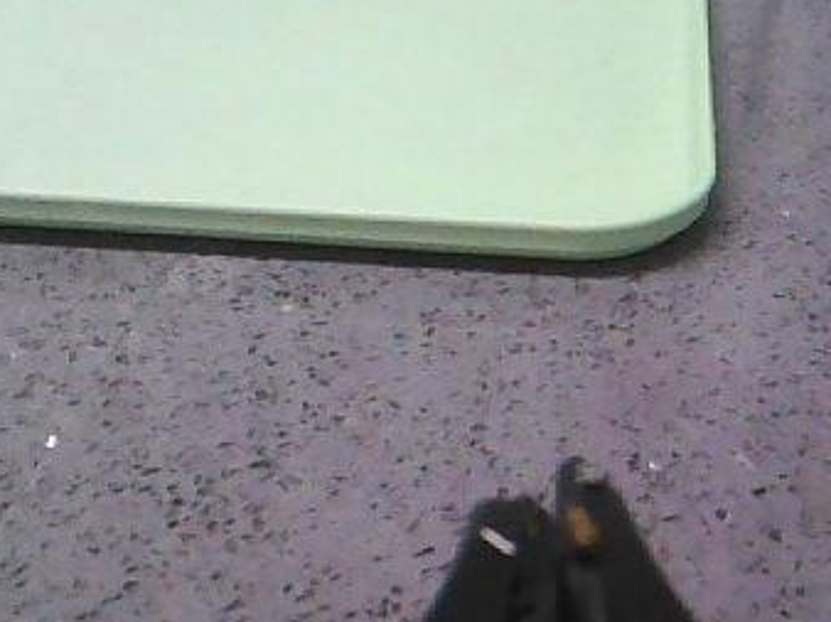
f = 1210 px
| fingers to the tray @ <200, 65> forward along the tool axis (metres) | 0.280 |
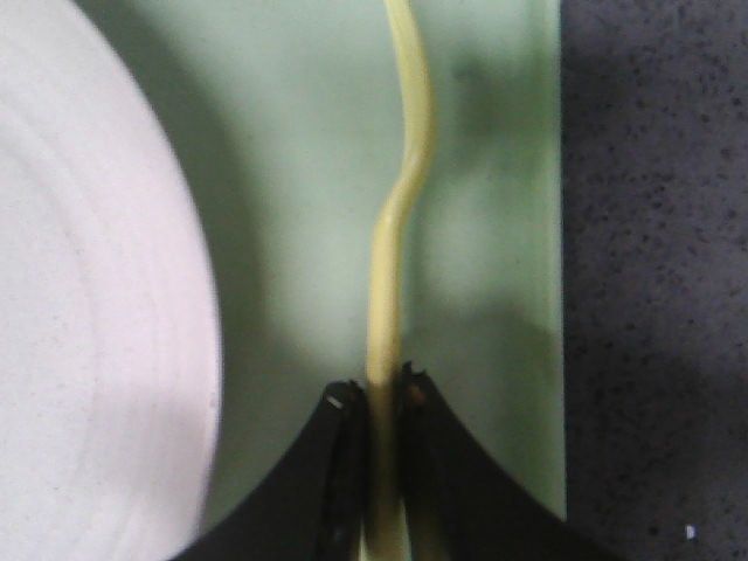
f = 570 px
| fingers to the plate @ <110, 365> forward along the tool axis (metres) | 0.027 |
